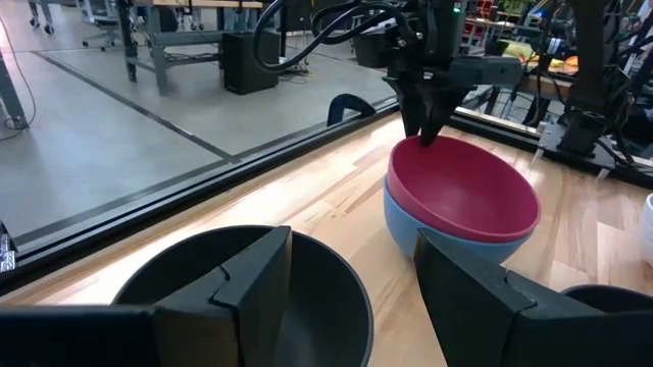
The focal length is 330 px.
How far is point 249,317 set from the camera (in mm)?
62

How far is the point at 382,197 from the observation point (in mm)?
451

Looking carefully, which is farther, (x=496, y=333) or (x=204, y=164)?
(x=204, y=164)

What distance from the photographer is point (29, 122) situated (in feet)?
8.047

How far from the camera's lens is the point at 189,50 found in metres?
3.850

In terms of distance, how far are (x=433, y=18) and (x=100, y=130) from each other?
9.357ft

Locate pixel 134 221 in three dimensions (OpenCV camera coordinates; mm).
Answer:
(-198, 36, 334)

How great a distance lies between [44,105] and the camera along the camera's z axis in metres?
2.743

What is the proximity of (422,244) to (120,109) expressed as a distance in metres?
3.401

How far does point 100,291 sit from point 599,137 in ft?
2.573

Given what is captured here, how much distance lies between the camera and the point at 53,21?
4534mm

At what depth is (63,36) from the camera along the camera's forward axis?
4288 mm

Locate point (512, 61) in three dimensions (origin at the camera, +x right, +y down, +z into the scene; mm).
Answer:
(176, -120, 313)

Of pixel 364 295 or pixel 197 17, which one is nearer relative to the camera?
pixel 364 295

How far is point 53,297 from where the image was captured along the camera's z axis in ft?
0.866

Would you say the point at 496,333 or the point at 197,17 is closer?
the point at 496,333

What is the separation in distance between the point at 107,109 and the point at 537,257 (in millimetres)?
3345

